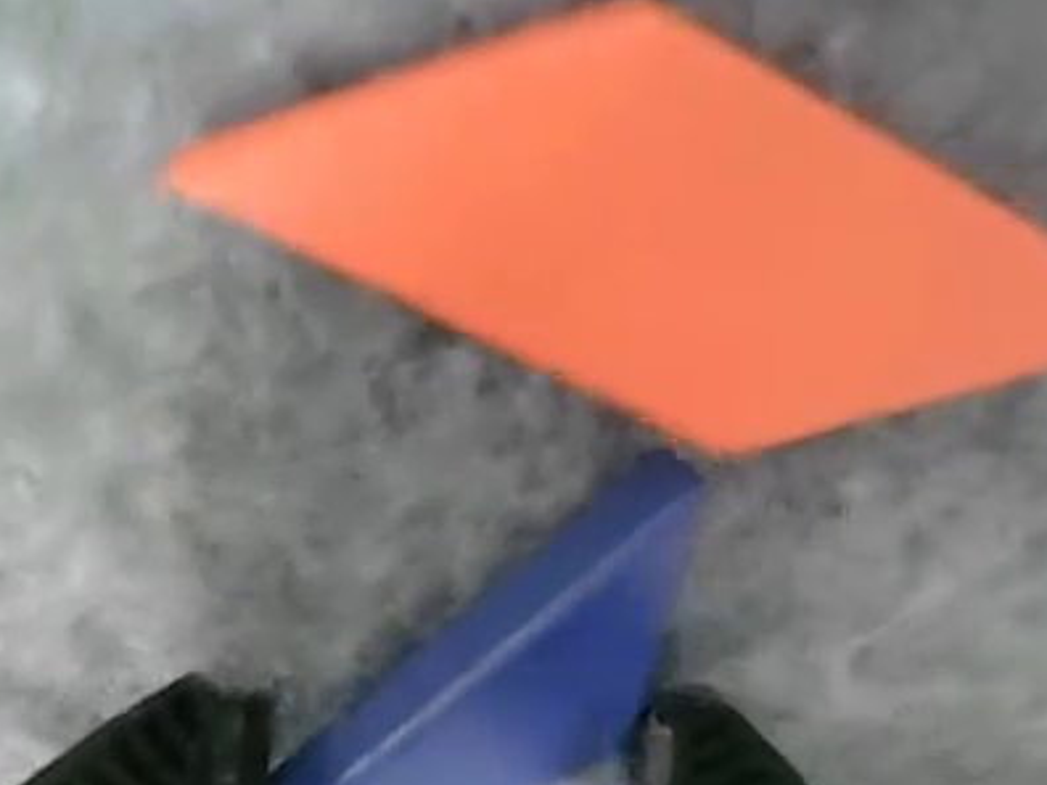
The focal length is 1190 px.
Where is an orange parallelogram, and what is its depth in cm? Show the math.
Location: (598, 191)
Edge pixels: (602, 397), (763, 67)
Apparent size = √((763 - 602)² + (397 - 67)²) = 367 px
Real size ≈ 2.5 cm
Distance from the camera = focal length · real size / apparent size = 1190 · 2.5 / 367 = 8.1 cm
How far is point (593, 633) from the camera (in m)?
0.103
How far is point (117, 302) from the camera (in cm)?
9.4
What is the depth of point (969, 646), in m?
0.110
